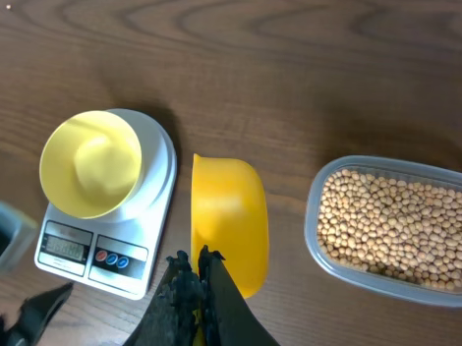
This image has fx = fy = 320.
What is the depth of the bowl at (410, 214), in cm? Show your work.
Physical size: about 12.1 cm
Endpoints: (394, 296), (421, 164)
Size in pixels = sqrt((421 - 394)^2 + (296 - 164)^2) = 135 px
Depth = focal length * physical size / size in pixels = 320 * 12.1 / 135 = 28.7 cm
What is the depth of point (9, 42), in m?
0.516
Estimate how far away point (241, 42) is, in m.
0.438
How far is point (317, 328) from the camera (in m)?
0.340
